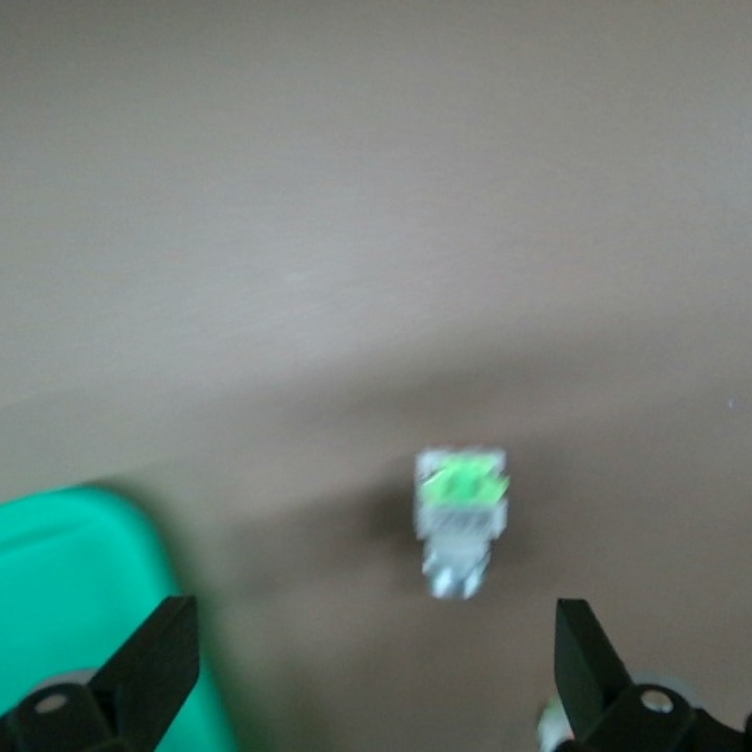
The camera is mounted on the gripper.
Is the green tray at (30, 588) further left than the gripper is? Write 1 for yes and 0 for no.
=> 1
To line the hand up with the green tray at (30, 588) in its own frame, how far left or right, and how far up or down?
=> left 7.0 in, then down 1.9 in
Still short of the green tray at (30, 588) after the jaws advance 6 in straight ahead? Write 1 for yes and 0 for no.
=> 0
